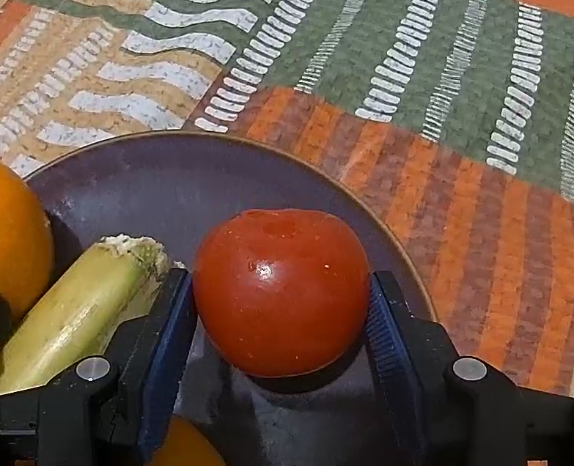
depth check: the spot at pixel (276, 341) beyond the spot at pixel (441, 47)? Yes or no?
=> No
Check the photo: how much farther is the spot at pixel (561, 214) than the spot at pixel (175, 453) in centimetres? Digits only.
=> 8.3
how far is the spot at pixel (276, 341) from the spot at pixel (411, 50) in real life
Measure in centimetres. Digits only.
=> 17.3
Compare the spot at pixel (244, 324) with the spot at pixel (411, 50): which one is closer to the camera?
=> spot at pixel (244, 324)
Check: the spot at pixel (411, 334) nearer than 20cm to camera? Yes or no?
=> Yes
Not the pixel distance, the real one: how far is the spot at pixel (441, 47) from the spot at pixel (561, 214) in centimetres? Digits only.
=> 10.4
